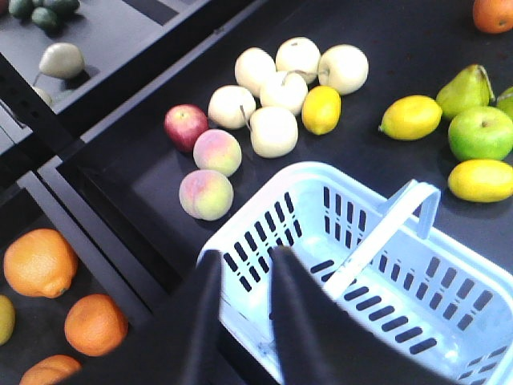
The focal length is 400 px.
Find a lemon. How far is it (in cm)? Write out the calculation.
Position in the image: (414, 115)
Opposite edges: (387, 109), (436, 126)
Apparent span = √((436 - 387)² + (126 - 109)²) = 52 px
True span ≈ 7.2 cm
Depth = focal length · true span / apparent span = 400 · 7.2 / 52 = 55.4 cm
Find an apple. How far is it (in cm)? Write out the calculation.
Position in the image: (186, 122)
Opposite edges: (172, 141), (197, 107)
Apparent span = √((197 - 172)² + (141 - 107)²) = 42 px
True span ≈ 7.1 cm
Depth = focal length · true span / apparent span = 400 · 7.1 / 42 = 67.6 cm
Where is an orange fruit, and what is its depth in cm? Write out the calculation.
Position in the image: (40, 260)
Opposite edges: (21, 237), (59, 294)
Apparent span = √((59 - 21)² + (294 - 237)²) = 69 px
True span ≈ 9.6 cm
Depth = focal length · true span / apparent span = 400 · 9.6 / 69 = 55.7 cm
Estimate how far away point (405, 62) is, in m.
0.707
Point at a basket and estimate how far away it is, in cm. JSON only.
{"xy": [430, 297], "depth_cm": 43.6}
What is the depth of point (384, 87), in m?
0.686
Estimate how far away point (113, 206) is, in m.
0.642
